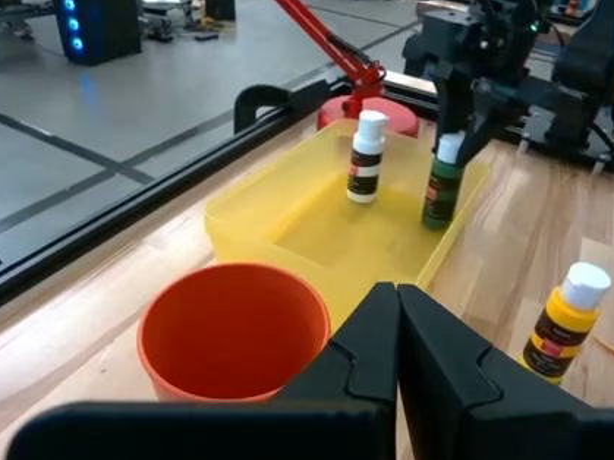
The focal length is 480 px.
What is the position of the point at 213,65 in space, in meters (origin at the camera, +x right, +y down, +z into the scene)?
(-0.648, -1.156, 3.401)

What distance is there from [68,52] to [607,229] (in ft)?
11.36

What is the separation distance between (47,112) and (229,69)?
121.2 centimetres

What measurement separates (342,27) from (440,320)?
472.5cm

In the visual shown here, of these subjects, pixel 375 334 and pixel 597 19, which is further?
pixel 597 19

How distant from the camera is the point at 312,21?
1.947 feet

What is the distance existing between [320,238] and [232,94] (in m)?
2.68

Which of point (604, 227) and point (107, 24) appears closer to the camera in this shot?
point (604, 227)

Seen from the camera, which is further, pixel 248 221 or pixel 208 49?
pixel 208 49

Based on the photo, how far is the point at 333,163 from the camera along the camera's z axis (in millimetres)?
568

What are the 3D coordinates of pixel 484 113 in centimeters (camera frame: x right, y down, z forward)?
(16.1, -10.5, 41.7)

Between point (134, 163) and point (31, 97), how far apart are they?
3.164ft

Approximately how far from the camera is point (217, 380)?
27.6 cm

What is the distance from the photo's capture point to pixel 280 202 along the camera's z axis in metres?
0.50

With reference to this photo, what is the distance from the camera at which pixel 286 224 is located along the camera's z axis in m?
0.49

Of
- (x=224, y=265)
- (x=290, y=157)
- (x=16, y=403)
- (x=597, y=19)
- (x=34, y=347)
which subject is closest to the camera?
(x=224, y=265)

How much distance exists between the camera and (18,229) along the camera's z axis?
179.4 cm

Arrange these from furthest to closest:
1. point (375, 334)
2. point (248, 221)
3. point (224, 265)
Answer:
point (248, 221)
point (224, 265)
point (375, 334)

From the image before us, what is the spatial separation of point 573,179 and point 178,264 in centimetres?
52.0

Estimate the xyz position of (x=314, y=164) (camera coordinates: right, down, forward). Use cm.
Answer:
(0.9, -7.3, 53.2)

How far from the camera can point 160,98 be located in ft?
9.37

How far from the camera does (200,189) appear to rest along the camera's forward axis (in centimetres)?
54.0

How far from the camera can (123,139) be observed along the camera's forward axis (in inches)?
95.11
